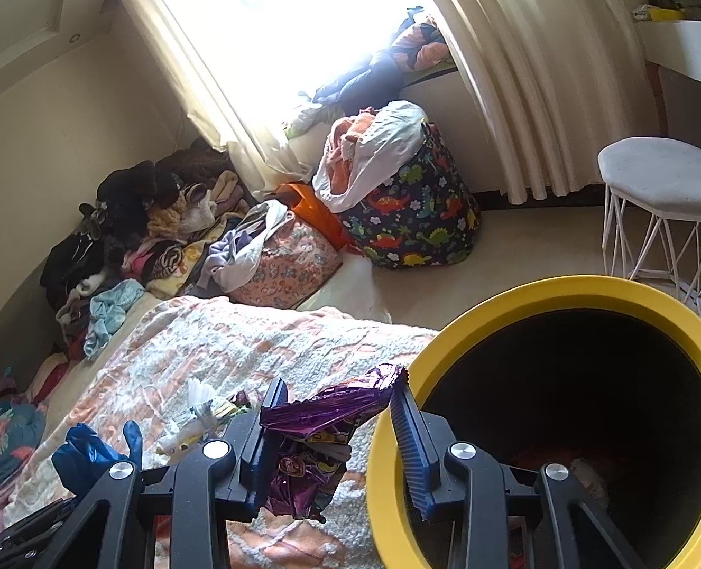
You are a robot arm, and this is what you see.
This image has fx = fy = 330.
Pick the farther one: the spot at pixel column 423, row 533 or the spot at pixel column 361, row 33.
spot at pixel column 361, row 33
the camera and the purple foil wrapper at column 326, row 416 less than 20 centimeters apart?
yes
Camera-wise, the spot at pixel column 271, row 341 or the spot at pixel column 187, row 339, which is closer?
spot at pixel column 271, row 341
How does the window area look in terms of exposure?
Very bright and overexposed
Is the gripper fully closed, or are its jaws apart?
Partly open, jaws apart
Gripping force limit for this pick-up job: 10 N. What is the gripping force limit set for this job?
10 N
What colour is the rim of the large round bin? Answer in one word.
Yellow
